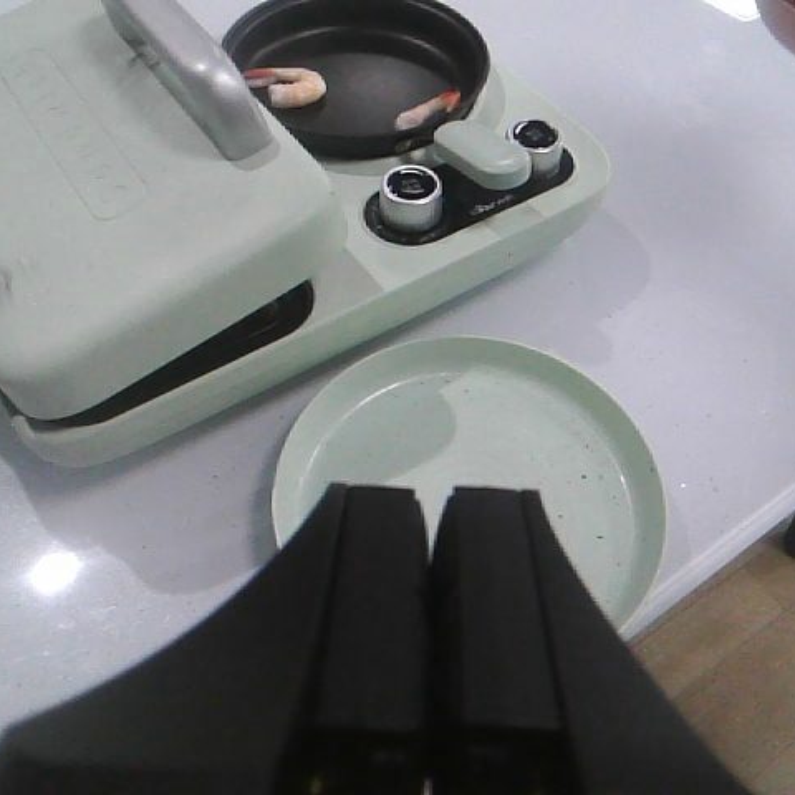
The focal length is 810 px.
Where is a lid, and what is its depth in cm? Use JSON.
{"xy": [96, 236], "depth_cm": 34.9}
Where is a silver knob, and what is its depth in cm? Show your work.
Location: (409, 197)
Endpoints: (410, 166), (410, 231)
Apparent span = 231 - 166 = 65 px
Actual span ≈ 3.6 cm
Distance = focal length · actual span / apparent span = 810 · 3.6 / 65 = 44.9 cm
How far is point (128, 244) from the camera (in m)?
0.346
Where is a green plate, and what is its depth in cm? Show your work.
Location: (431, 414)
Endpoints: (298, 418), (663, 509)
Apparent span = √((663 - 298)² + (509 - 418)²) = 376 px
Actual span ≈ 18.1 cm
Distance = focal length · actual span / apparent span = 810 · 18.1 / 376 = 39.0 cm
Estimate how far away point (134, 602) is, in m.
0.364
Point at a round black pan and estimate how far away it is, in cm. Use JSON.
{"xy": [388, 57], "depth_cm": 54.5}
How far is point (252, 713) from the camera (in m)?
0.066
